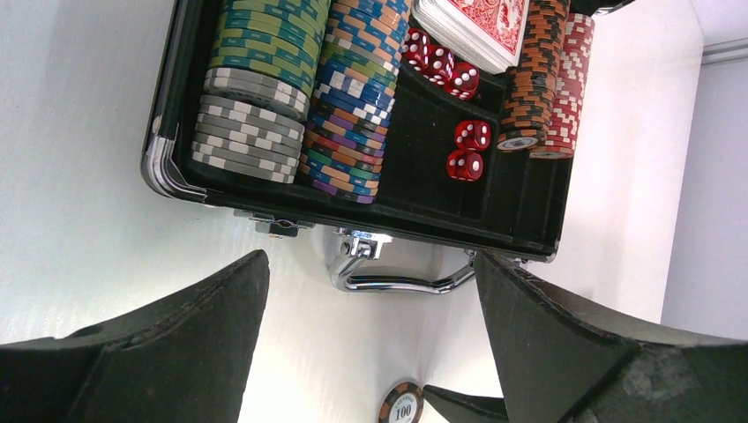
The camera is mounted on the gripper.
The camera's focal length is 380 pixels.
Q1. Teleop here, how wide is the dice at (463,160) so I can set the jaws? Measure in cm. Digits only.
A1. 2.3

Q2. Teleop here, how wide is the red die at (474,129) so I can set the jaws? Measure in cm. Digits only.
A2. 2.3

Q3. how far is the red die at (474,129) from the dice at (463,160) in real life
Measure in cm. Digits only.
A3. 2.2

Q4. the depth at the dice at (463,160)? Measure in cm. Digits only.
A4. 24.6

